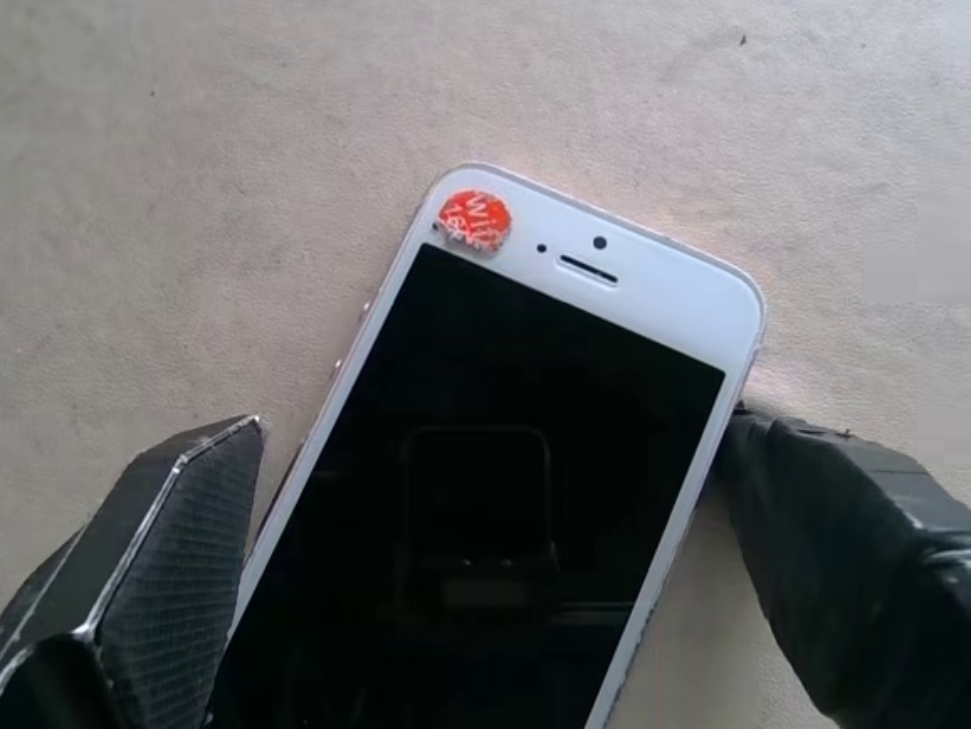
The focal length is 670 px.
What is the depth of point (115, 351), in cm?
11.5
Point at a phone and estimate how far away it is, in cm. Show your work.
Position in the image: (457, 462)
Edge pixels: (301, 449), (657, 595)
Apparent size = sqrt((657 - 301)^2 + (595 - 449)^2) = 385 px
Actual size: about 5.9 cm
Depth = focal length * actual size / apparent size = 670 * 5.9 / 385 = 10.3 cm
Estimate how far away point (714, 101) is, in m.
0.116
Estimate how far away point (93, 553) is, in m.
0.062
